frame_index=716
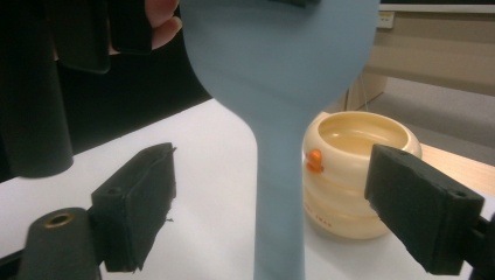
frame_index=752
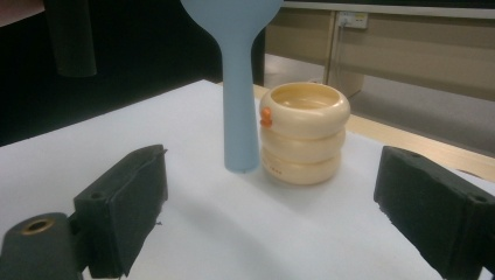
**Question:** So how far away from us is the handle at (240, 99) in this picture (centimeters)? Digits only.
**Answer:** 18.1

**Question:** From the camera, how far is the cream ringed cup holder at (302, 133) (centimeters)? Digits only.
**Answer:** 26.1

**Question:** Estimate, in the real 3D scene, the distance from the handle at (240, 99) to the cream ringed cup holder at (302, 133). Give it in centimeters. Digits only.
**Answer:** 10.3

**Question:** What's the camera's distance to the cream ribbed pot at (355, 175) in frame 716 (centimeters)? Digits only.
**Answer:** 20.4

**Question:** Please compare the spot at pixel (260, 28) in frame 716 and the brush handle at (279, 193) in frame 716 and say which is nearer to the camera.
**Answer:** spot at pixel (260, 28) in frame 716

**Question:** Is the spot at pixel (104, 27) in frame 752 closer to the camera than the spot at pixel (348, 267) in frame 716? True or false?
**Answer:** false

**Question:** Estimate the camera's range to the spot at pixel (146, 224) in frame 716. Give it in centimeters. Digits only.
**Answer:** 8.9

